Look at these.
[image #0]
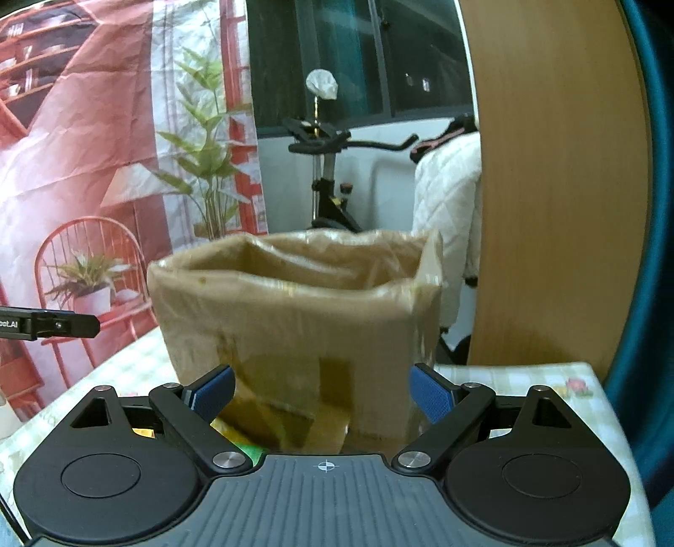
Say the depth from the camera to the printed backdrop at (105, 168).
0.768 metres
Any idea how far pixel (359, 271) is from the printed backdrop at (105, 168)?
0.906 metres
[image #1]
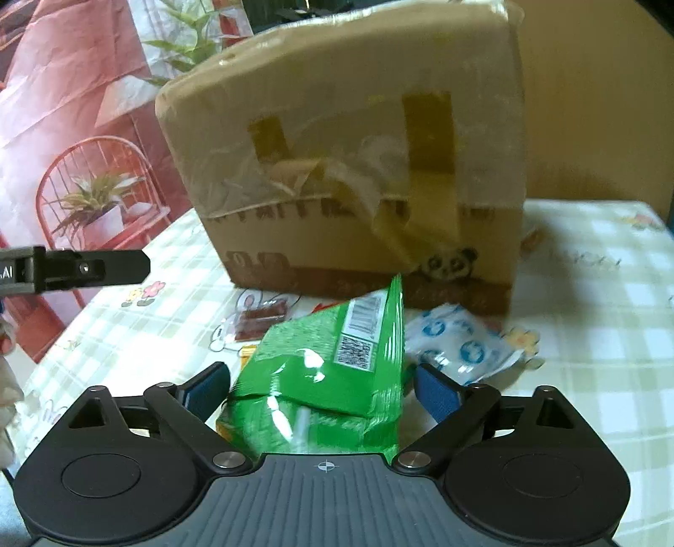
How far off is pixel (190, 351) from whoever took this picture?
0.294 metres
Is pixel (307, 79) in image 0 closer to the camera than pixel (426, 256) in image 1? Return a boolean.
false
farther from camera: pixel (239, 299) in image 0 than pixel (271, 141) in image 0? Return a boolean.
false
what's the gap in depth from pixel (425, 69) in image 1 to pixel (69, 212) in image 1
0.557 metres
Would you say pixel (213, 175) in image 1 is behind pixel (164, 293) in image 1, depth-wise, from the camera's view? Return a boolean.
false
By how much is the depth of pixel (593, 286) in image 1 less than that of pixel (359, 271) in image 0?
0.199 metres
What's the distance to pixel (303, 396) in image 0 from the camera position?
0.264 metres
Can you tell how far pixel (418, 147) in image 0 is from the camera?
0.929 metres
